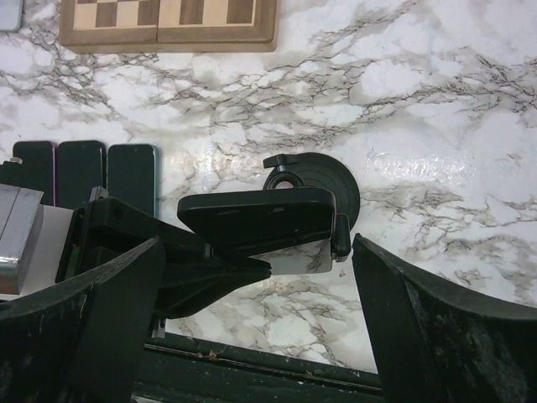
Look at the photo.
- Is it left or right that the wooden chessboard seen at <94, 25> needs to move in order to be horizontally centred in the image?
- Right.
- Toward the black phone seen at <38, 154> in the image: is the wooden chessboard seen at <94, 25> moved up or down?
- Down.
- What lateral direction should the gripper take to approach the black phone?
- Left.
